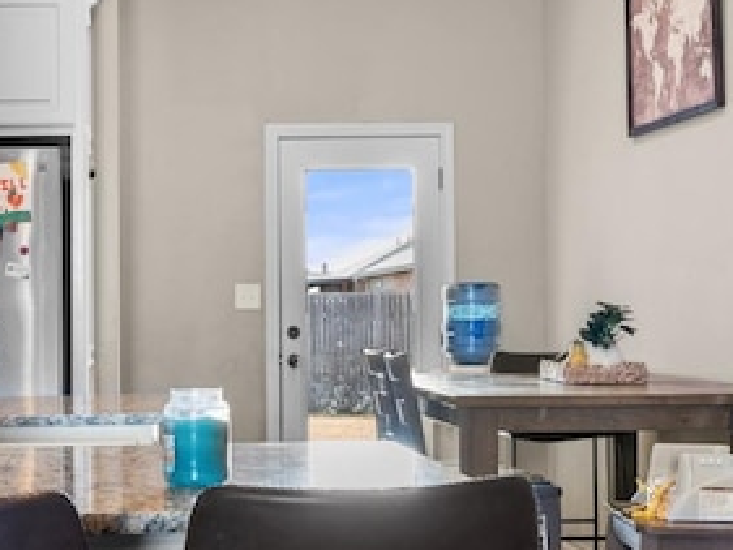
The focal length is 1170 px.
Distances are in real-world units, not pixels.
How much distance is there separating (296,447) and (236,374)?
11.3ft

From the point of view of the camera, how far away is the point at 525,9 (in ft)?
19.5

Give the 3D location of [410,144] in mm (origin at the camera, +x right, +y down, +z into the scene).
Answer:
(208, -637, 5856)

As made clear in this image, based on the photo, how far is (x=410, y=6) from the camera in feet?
19.2

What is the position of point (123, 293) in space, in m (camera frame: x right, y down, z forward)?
(-1.17, 0.09, 5.56)

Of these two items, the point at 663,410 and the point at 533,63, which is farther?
the point at 533,63

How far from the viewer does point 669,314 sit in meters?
4.56

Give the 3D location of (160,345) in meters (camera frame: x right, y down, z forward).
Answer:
(-1.00, 0.34, 5.58)

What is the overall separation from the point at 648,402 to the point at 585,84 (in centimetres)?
229

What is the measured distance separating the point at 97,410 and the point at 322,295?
2.84 m

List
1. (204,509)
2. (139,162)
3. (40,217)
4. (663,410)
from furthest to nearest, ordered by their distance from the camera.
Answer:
(139,162) > (40,217) > (663,410) > (204,509)

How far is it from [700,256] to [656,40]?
2.95 feet

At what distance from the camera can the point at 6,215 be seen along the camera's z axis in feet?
13.7

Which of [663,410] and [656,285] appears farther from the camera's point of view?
[656,285]

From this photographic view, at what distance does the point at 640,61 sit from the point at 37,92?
2.35 meters

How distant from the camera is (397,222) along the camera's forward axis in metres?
5.87

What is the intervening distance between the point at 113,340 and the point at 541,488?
200 cm

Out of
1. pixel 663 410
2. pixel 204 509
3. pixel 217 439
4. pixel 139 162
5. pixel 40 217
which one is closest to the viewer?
pixel 204 509

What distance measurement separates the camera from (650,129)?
471cm

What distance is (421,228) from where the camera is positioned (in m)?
5.85

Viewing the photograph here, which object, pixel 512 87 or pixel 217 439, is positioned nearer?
pixel 217 439

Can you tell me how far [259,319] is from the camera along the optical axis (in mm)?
5687

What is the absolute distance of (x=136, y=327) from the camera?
18.3 ft
